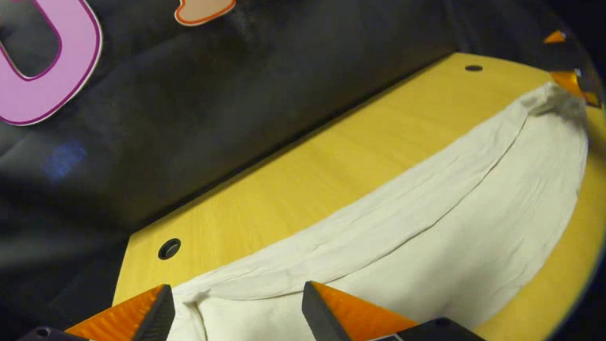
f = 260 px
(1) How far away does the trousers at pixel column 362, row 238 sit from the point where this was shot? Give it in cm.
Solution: ~27.0 centimeters.
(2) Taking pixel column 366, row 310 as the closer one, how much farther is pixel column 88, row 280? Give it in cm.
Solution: ~26.8 centimeters.
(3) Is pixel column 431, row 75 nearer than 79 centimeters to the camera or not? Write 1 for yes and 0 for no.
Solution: 1
